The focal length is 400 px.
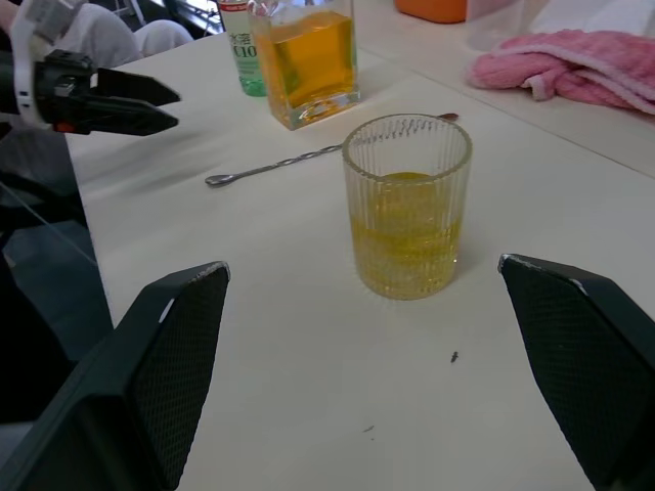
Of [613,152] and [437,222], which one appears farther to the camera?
[613,152]

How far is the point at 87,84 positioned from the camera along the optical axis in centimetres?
33.2

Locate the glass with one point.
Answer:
(406, 205)

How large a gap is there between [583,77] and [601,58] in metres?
0.021

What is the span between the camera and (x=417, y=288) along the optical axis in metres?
0.250

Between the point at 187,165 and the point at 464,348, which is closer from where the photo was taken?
the point at 464,348

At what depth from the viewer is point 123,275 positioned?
0.297 meters

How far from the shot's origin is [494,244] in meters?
0.279

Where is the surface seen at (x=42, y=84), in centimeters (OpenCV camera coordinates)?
(-22.1, -12.4, 31.1)

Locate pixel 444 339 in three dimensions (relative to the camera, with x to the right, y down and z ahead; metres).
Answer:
(0.069, 0.056, 0.234)

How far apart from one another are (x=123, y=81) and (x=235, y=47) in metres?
0.128

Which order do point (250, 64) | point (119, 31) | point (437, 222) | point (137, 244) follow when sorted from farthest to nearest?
point (119, 31) > point (250, 64) > point (137, 244) > point (437, 222)

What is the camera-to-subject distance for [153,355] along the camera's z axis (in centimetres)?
6.1

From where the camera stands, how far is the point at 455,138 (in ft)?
0.728

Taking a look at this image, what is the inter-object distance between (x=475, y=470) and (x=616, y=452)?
136 millimetres

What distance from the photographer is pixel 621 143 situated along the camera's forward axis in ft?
1.116

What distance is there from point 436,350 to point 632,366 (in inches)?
6.89

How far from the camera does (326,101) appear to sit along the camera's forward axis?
0.422 meters
